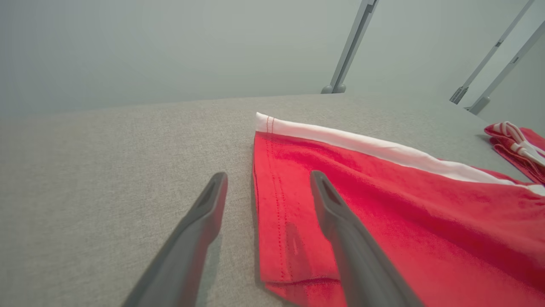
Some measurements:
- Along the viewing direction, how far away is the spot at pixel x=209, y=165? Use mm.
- 197 mm
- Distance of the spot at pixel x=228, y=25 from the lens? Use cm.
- 45 cm
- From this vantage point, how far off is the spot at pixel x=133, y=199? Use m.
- 0.16 m
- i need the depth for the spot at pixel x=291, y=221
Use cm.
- 15 cm
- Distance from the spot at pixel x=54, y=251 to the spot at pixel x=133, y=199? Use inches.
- 2 in
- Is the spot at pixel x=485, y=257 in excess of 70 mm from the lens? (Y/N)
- Y
